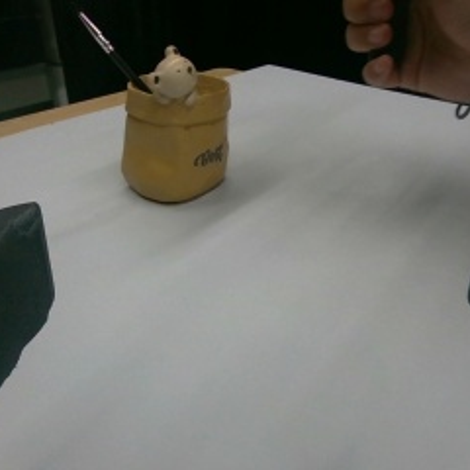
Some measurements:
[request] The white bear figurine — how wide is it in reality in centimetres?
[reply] About 2.8 cm.
